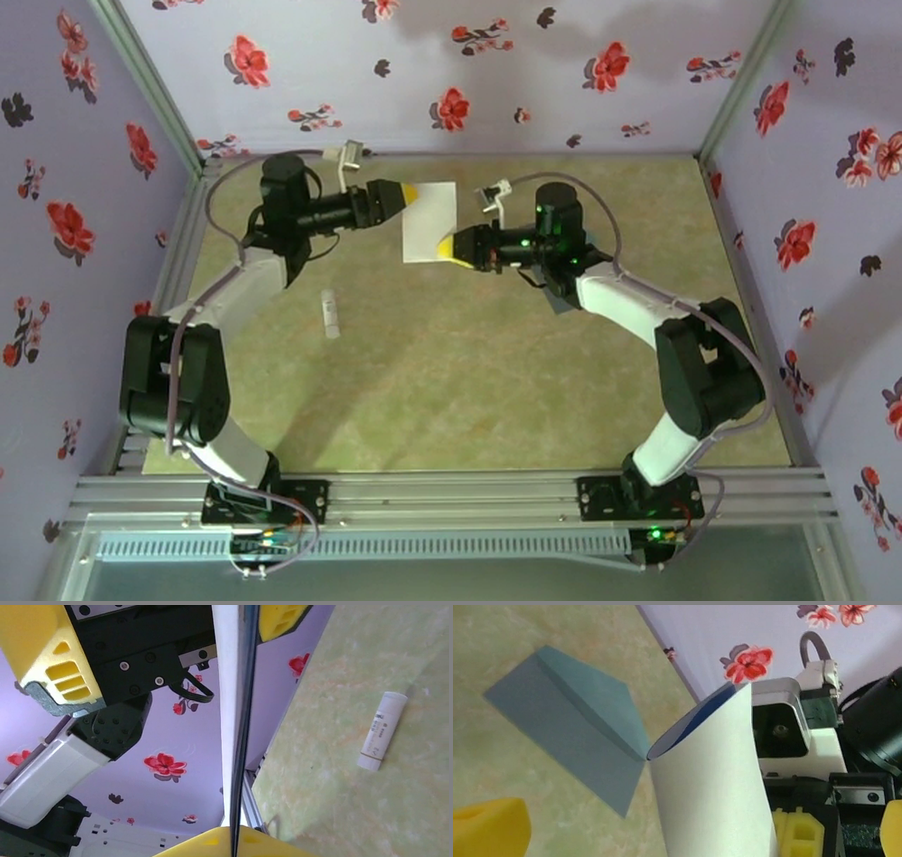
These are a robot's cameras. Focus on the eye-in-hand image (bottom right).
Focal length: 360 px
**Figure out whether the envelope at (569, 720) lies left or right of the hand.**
Going by the photo, left.

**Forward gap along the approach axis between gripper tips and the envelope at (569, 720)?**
0.301 metres ahead.

